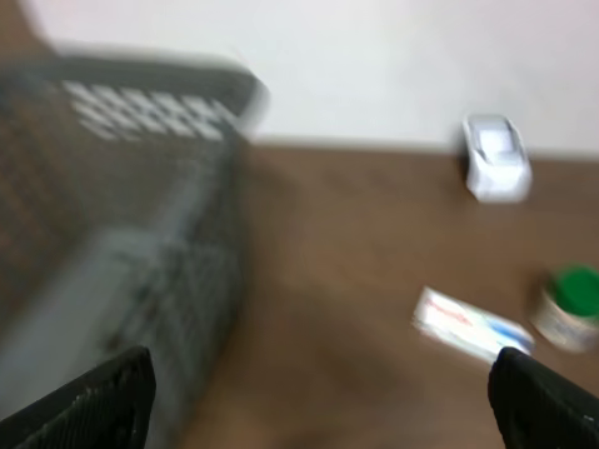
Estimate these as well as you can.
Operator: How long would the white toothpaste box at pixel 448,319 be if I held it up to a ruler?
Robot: around 14.0 centimetres
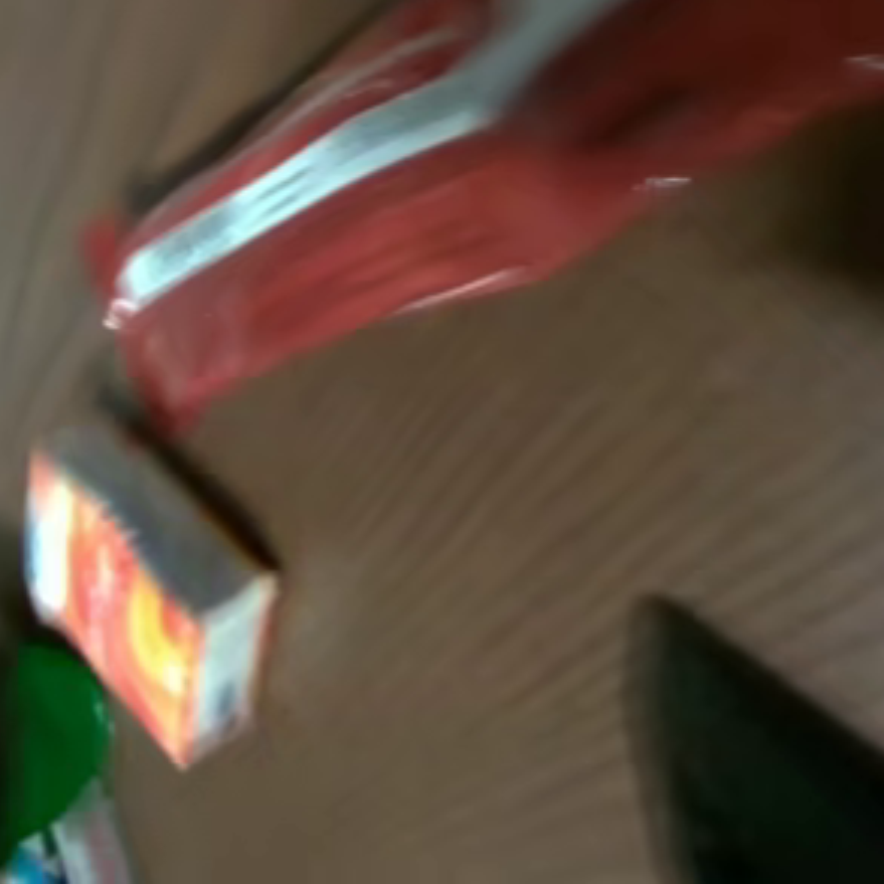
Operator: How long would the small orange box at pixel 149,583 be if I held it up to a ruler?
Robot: around 8.3 centimetres
